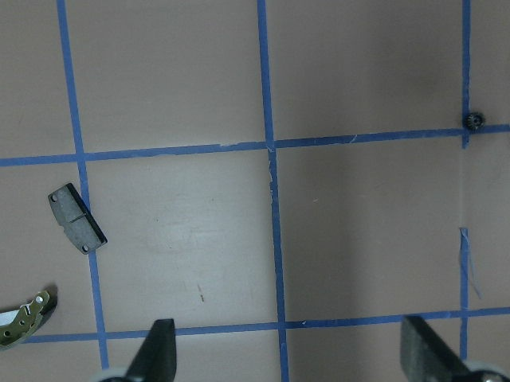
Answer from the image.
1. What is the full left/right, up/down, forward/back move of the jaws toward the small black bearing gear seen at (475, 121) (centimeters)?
25.4 centimeters right, 11.1 centimeters up, 31.1 centimeters forward
